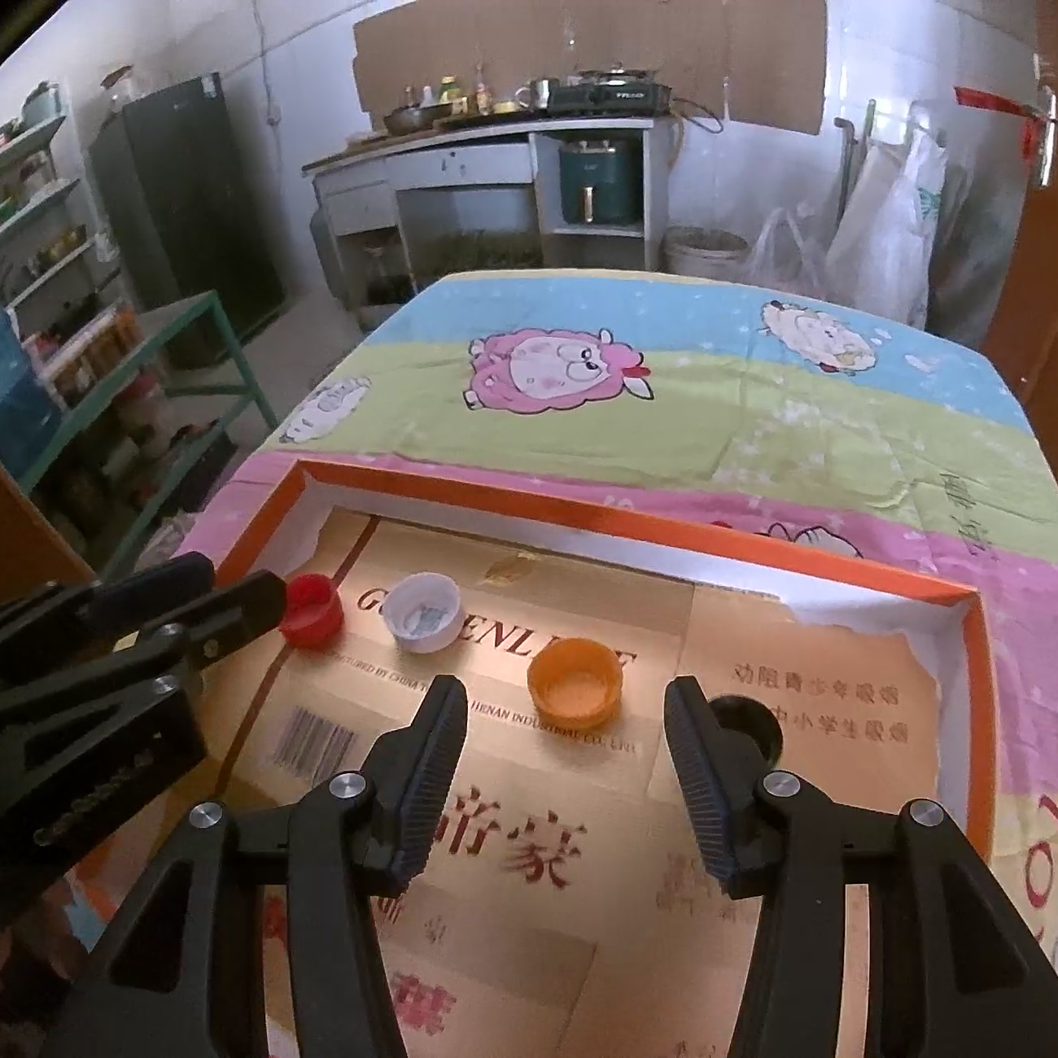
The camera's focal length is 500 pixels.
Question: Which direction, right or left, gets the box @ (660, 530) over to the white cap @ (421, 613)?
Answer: left

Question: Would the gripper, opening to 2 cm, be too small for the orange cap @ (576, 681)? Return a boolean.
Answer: true

